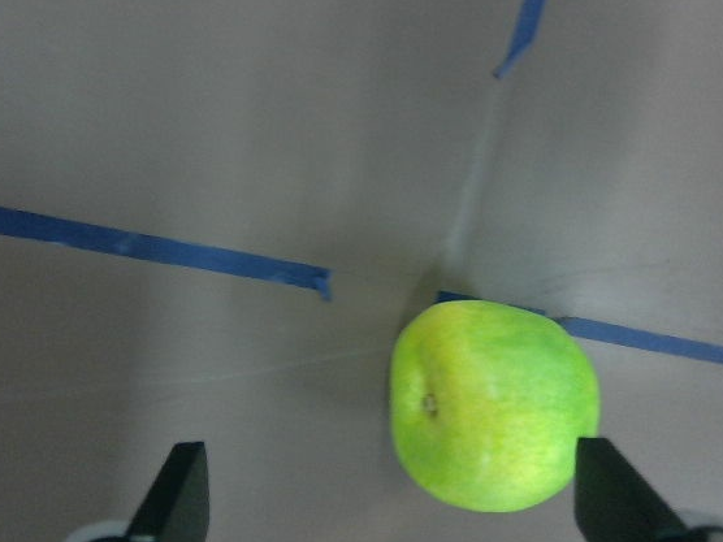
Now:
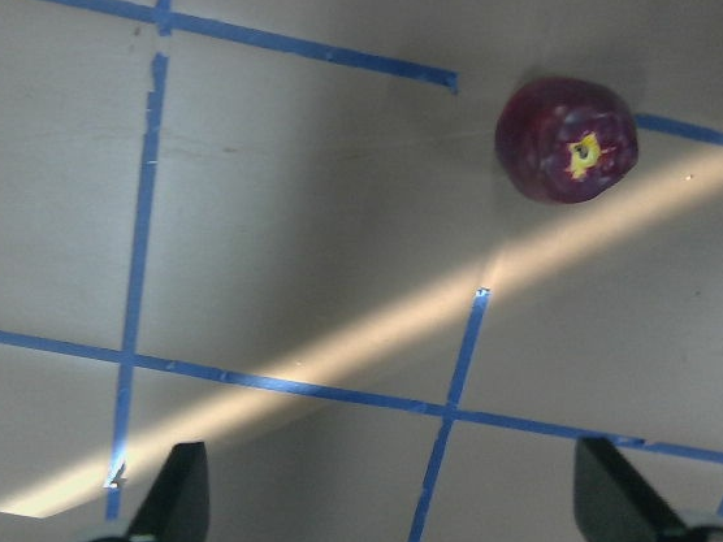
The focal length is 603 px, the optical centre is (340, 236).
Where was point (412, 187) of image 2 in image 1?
[261, 433]
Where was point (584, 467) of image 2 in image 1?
on the gripper
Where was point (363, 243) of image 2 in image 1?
hidden
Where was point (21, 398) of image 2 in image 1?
out of view
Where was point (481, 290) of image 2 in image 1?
out of view
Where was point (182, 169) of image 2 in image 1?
out of view
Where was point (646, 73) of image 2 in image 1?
[575, 267]
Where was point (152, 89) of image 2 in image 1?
out of view
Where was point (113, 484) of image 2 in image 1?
out of view
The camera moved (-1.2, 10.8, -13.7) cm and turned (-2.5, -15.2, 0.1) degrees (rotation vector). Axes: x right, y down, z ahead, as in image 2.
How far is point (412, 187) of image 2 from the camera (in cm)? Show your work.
In image 1: (261, 433)
Lens distortion: small
With the camera's turn undone = (261, 433) rotated by (2.5, 15.2, -0.1) degrees = (422, 404)
Parallax in y = 404 - 187 = 217 px
Pixels from centre = 404 - 236 = 168 px
Depth = (focal length × move down - pixels from centre × move ahead) / parallax = (603 × 10.8 - 168 × (-13.7)) / 217 = (6512.4 - (-2301.6)) / 217 = 8814 / 217 = 40.6 cm
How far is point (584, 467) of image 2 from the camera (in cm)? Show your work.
In image 1: it moves with the camera, so can't triangulate
Depth ≈ 13.9 cm
